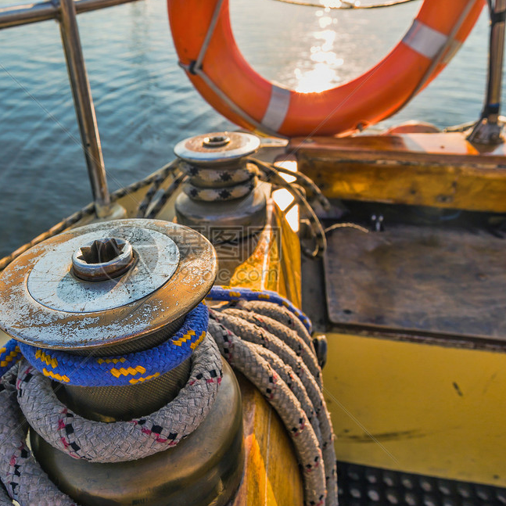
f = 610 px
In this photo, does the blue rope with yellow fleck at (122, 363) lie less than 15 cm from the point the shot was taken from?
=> no
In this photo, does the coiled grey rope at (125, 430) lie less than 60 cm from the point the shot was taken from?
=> yes
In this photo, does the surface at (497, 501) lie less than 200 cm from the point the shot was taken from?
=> yes
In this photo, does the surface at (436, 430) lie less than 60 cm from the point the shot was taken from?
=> no
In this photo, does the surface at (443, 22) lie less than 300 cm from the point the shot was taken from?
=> yes
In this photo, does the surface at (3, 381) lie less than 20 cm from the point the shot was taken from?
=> no
